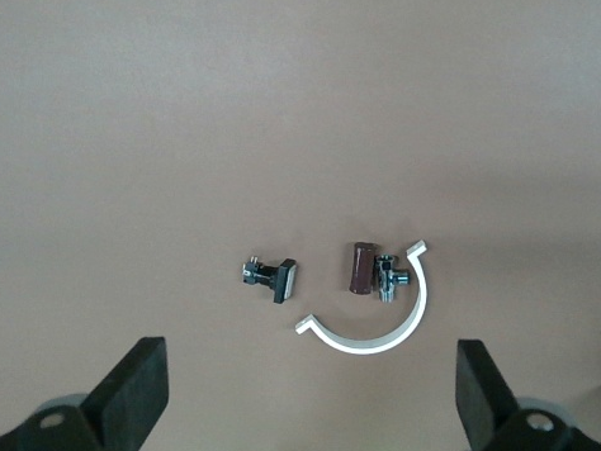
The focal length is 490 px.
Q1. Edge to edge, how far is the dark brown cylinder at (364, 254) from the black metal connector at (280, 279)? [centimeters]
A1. 7.1

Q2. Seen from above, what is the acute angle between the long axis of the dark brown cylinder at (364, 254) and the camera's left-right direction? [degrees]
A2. 85

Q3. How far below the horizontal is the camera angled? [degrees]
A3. 75

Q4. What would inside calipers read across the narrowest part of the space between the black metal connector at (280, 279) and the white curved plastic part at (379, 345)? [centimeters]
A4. 3.7

